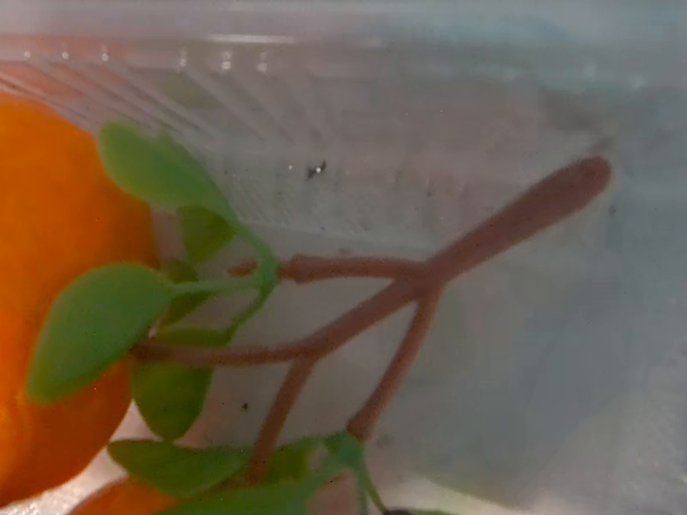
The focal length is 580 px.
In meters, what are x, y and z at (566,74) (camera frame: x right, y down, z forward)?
(0.037, -0.031, 0.116)

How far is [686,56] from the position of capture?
0.375 ft

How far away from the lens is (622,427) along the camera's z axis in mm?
121

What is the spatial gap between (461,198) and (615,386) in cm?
3.9

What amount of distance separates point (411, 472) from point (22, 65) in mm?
119

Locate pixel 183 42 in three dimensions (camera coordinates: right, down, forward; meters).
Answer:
(-0.034, -0.044, 0.121)

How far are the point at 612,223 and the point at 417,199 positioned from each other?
32 millimetres

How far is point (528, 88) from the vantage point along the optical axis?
117 mm

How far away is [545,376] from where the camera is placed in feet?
0.398

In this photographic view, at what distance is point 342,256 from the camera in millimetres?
122

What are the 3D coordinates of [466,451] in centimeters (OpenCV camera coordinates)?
(2.1, 3.3, 12.4)

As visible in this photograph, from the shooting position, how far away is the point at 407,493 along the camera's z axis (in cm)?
12.6

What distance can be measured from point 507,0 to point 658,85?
0.028m

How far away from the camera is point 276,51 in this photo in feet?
0.391

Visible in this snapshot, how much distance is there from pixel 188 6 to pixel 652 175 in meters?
0.091

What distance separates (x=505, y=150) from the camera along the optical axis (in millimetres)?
118

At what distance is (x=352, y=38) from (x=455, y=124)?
0.025m

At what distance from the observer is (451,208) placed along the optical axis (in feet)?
0.393
